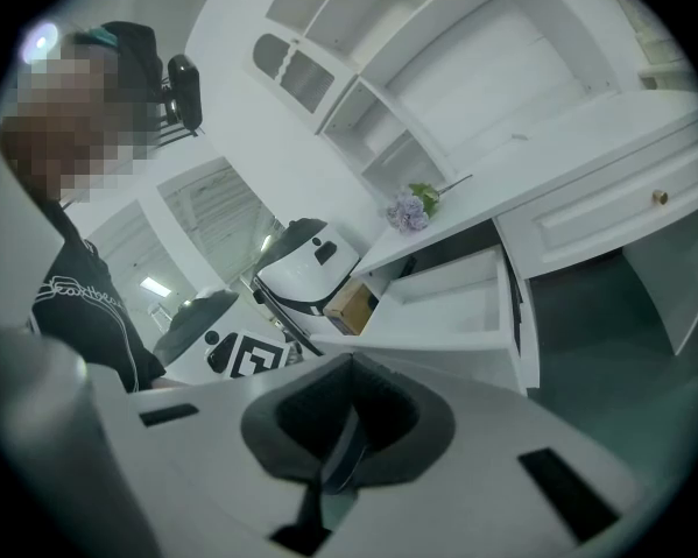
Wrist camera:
> Range to the point at [324, 140]? Report lengths in m. Reply in plain English.
Close to 0.613m.
> what is distance between the point at [217, 336] and the point at [470, 272]
Report lengths in m. Reply in plain English.
Best guess: 0.840m.
> What's the as-the-crow-flies distance from the point at [206, 359] to the point at [223, 148]? Report lengths in m. Reply in plain English.
About 1.980m apart.
> what is distance of the point at [509, 219] to the camera
Report lengths in m. Reply in plain English.
Close to 0.211m.
> Looking at this photo, is the point at [217, 336] farther from the camera than the point at [470, 272]?
yes
> How far back from the lens is the point at [496, 174]? Report lengths in m. Reply in plain English.
Maybe 0.291m.
